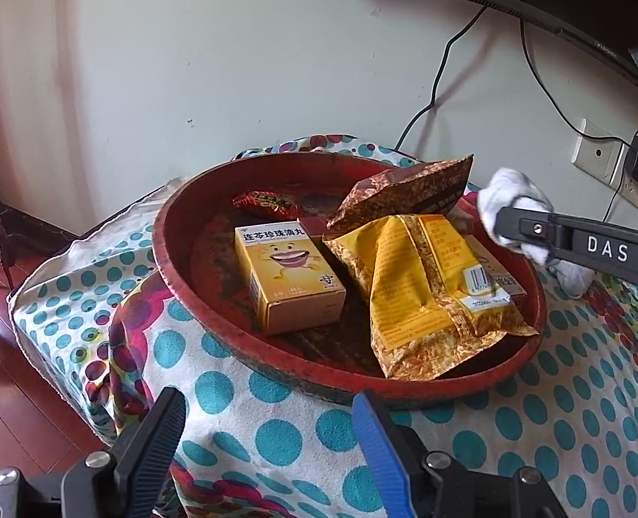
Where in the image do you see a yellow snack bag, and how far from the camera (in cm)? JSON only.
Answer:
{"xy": [426, 292], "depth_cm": 20.5}

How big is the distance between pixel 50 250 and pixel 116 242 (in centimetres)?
98.8

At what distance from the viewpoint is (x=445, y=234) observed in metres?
0.216

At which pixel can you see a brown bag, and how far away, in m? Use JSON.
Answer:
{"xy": [404, 189], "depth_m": 0.231}

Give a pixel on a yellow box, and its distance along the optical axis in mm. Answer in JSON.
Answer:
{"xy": [286, 273], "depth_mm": 206}

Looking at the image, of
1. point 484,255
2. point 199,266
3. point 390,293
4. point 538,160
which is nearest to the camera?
point 390,293

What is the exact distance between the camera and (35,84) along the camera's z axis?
744 millimetres

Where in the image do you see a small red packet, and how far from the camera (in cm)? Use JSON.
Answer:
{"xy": [266, 199], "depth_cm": 31.1}

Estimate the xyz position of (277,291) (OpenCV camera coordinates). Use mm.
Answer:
(-24, 19, 192)

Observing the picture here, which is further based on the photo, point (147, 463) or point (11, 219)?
point (11, 219)

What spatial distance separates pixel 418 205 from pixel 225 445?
20.6 centimetres

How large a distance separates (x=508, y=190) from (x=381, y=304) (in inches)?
4.26

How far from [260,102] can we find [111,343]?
1.738 feet

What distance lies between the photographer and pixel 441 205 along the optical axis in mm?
242

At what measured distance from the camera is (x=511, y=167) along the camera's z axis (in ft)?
1.581

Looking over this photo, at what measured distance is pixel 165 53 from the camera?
583 mm

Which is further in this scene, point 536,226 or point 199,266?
point 199,266

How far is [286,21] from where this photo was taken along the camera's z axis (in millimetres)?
485

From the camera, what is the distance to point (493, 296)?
201mm

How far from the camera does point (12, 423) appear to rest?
0.530 metres

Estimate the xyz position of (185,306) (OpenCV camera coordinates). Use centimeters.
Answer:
(-6.9, 2.4, 16.2)
